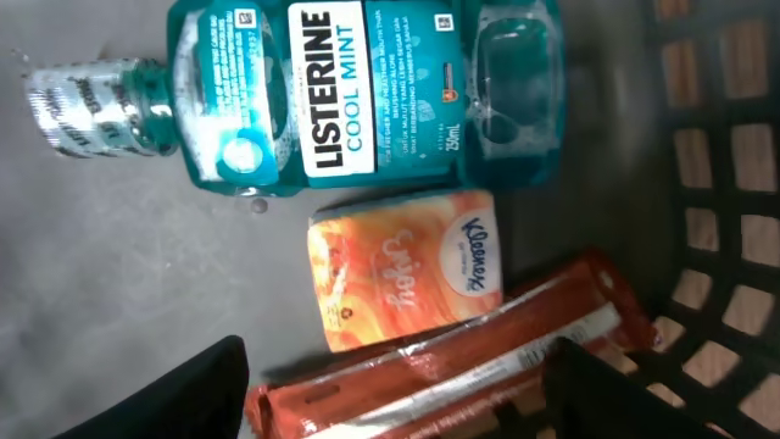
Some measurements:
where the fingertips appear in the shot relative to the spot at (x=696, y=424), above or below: above
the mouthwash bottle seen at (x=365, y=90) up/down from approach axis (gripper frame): up by 5.4 centimetres
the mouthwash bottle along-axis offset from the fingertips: 6.1 centimetres
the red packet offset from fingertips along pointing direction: 5.1 centimetres
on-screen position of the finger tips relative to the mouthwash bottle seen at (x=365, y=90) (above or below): below
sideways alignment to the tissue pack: right by 0.7 centimetres
